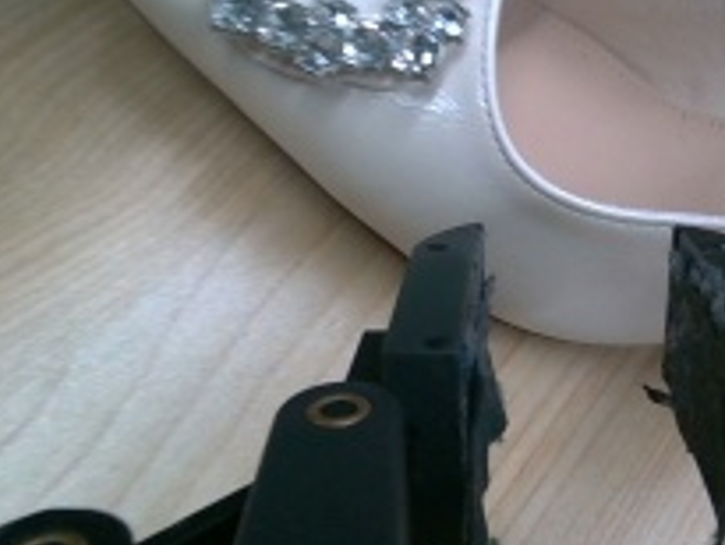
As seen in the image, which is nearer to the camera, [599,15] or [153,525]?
[153,525]

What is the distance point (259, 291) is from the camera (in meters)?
0.147

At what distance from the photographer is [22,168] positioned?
0.146m

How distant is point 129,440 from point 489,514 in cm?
6.3

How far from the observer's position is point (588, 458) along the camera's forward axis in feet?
0.484

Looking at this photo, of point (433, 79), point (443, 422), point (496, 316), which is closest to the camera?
point (443, 422)

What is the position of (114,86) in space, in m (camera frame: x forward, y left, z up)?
(0.156, 0.046, 0.035)

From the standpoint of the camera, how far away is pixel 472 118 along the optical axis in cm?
12.3

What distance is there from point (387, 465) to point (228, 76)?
9.3 centimetres

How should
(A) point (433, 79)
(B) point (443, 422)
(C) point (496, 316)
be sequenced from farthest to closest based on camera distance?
(C) point (496, 316)
(A) point (433, 79)
(B) point (443, 422)

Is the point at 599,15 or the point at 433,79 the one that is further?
the point at 599,15

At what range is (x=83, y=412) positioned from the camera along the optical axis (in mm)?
133

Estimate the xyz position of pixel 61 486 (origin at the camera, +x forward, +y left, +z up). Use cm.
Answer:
(12.8, 4.5, -3.3)

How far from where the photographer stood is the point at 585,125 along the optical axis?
15.3 centimetres

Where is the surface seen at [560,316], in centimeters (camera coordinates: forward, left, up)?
(13.9, -3.7, -0.8)

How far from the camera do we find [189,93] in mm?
159

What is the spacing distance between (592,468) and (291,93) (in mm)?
90

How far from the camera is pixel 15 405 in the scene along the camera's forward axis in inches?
5.16

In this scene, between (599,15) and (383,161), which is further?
(599,15)

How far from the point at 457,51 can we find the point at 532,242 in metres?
0.033

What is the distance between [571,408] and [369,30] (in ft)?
0.271

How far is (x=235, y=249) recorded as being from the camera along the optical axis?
0.488 ft

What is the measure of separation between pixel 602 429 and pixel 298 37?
0.309 feet
